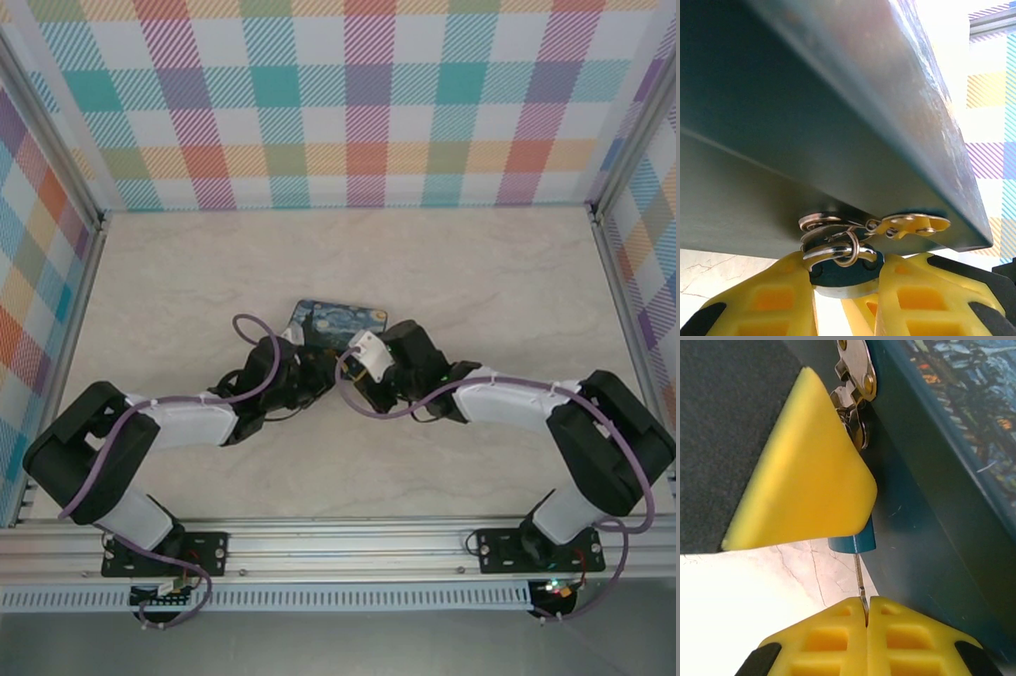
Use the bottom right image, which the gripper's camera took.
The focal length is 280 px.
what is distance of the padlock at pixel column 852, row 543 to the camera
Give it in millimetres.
76 millimetres
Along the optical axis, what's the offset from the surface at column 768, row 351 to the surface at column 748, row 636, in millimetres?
103 millimetres
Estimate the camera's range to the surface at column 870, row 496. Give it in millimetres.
74 millimetres
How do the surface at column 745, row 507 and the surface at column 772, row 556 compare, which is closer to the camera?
the surface at column 745, row 507
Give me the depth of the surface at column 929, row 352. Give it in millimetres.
62 millimetres
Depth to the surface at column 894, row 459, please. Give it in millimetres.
76 millimetres
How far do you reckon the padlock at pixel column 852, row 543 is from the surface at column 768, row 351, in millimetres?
49 millimetres
